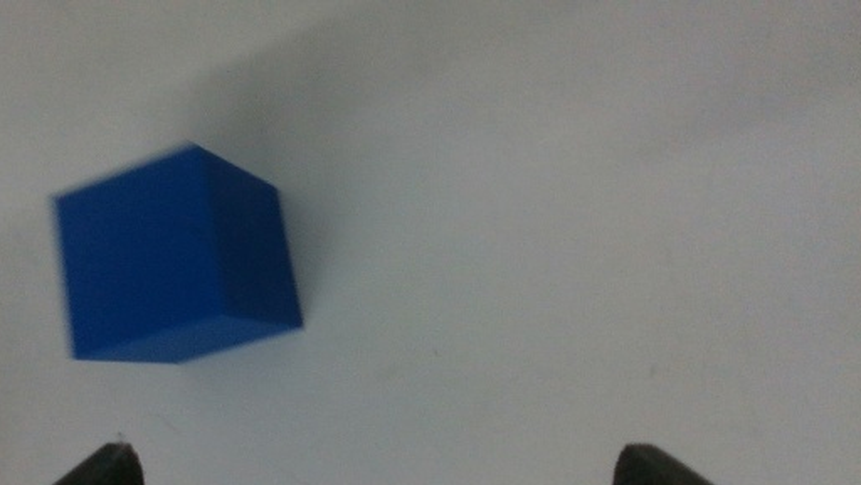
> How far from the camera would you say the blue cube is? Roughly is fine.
In camera coordinates, the blue cube has a depth of 21 centimetres.
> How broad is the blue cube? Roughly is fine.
The width across the blue cube works out to 7 centimetres.
